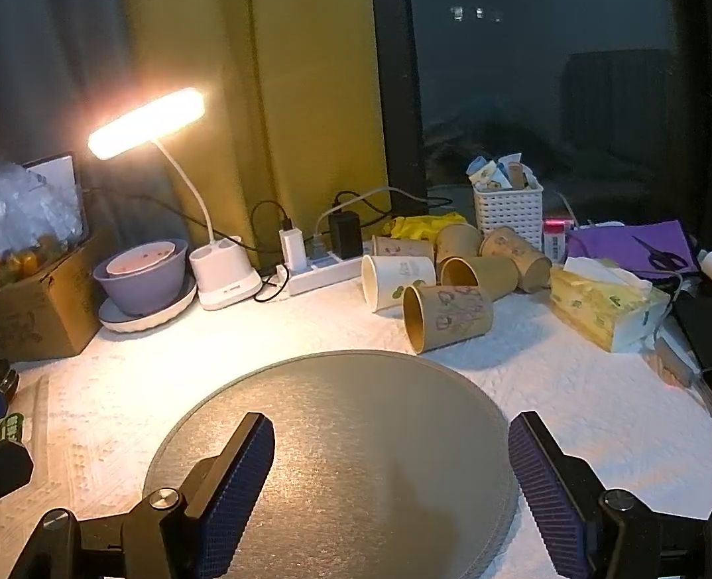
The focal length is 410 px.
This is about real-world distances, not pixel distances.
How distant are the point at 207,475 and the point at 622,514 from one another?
92mm

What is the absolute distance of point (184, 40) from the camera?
18.78 inches

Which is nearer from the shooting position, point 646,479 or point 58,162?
point 646,479

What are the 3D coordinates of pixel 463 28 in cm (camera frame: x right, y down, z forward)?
(19.3, -50.8, 65.5)

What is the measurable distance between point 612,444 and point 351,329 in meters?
0.320

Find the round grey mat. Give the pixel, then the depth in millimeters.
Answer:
[329, 459], 307 millimeters

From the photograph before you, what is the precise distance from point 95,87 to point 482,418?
2.323 ft

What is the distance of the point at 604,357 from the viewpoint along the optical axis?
0.357 meters

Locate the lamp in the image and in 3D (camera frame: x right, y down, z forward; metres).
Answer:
(152, 123), at (-0.252, -0.204, 0.429)

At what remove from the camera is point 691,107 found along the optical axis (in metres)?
0.706

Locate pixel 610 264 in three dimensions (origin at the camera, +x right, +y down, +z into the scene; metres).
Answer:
(0.301, -0.034, 0.420)

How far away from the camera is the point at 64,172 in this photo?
56.3cm

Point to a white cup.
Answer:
(396, 281)

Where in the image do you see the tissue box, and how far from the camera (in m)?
(602, 299), 0.364 m

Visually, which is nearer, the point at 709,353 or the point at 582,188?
the point at 709,353

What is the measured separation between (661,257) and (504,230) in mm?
238

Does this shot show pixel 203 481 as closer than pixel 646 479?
Yes

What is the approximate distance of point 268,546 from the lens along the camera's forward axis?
23.7cm

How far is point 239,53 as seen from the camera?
522 millimetres

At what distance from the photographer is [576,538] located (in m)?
0.061

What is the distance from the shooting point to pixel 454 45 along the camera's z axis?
26.44 inches
